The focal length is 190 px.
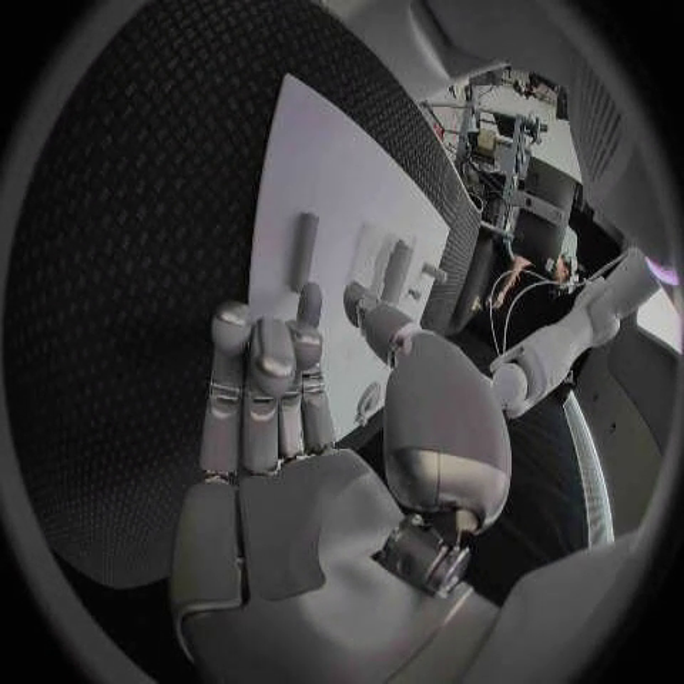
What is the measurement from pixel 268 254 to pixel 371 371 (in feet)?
0.836

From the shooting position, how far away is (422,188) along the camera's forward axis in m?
0.229

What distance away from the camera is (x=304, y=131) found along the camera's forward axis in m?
0.109

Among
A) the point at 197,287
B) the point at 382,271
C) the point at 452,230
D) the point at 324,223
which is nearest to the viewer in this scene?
the point at 197,287

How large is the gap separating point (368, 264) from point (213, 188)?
6.62 inches

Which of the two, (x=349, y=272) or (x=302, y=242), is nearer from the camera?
(x=302, y=242)

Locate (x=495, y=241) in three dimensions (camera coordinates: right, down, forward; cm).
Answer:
(111.4, -56.0, 100.4)

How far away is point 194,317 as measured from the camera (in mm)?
118

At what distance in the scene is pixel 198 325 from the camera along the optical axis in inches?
4.84

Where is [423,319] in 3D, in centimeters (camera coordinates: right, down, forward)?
(21.2, -4.1, 43.7)

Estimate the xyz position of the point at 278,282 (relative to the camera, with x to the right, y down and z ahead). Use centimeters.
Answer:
(-4.7, -3.8, 15.0)

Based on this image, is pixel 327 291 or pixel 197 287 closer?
pixel 197 287

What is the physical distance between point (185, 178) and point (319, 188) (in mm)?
100

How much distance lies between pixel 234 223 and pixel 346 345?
0.178 meters

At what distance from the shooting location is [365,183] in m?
0.164

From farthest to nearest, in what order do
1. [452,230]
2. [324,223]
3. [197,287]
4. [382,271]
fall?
[452,230]
[382,271]
[324,223]
[197,287]

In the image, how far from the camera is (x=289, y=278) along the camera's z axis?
156 millimetres

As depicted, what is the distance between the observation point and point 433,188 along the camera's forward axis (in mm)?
249

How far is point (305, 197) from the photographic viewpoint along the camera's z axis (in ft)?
0.440

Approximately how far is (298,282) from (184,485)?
0.227m

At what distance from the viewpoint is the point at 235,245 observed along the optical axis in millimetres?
120

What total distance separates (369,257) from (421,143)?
0.505 feet

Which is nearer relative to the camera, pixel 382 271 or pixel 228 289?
pixel 228 289
